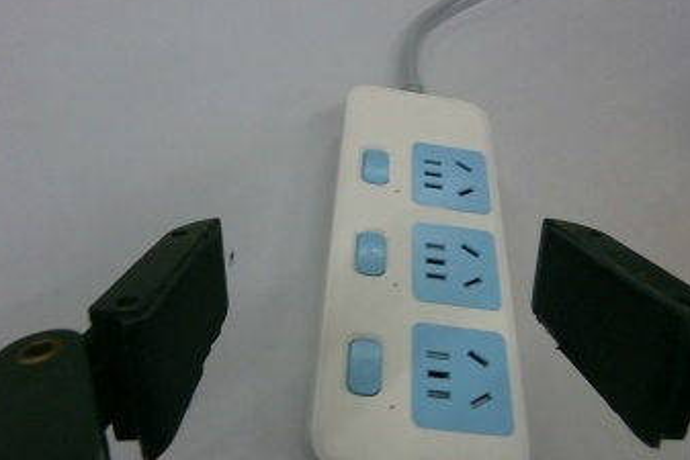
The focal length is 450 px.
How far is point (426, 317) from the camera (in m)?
0.163
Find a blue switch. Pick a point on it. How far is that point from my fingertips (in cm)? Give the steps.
Where the fingertips would meet: at (384, 244), depth ≈ 11.4 cm
Blue switch: at (365, 348), depth ≈ 15.3 cm
Forward = object depth − fingertip depth = 15.3 − 11.4 = 3.9 cm
Right of the fingertips ≈ -0.3 cm
Down from the fingertips ≈ 3.9 cm
Straight-line distance = √(forward² + right² + down²) = √(3.9² + (-0.3)² + 3.9²) = 5.5 cm
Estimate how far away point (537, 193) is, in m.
0.239
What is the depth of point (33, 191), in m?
0.194
